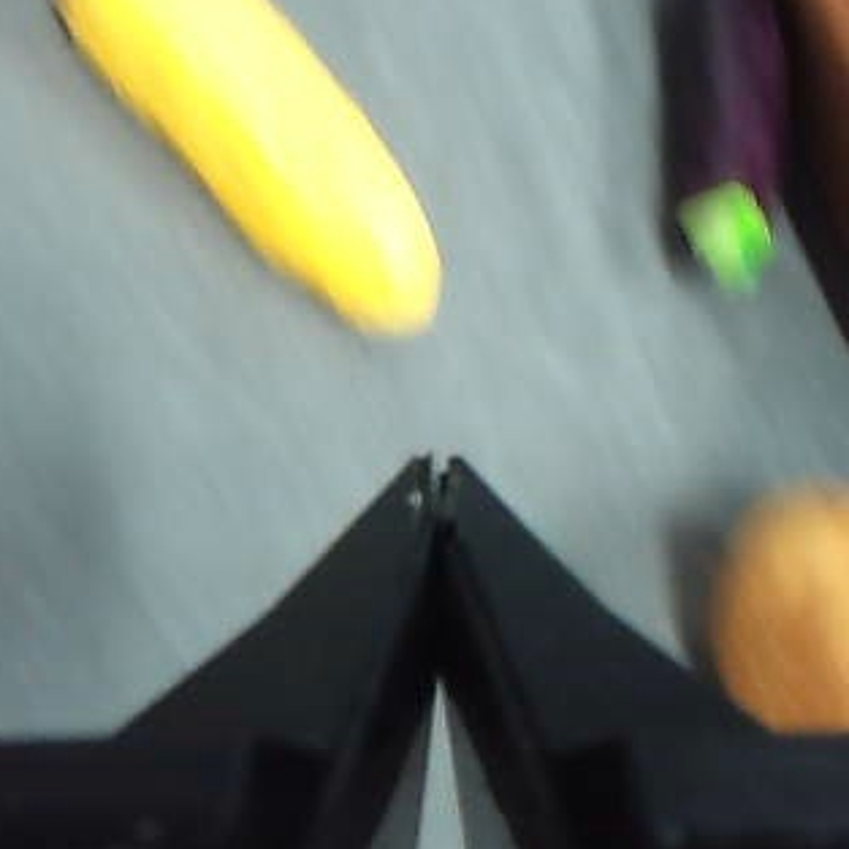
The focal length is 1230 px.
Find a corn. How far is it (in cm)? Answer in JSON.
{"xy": [245, 112], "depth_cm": 31.1}
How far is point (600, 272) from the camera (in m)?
0.391
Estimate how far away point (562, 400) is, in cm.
35.3
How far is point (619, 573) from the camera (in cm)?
32.8
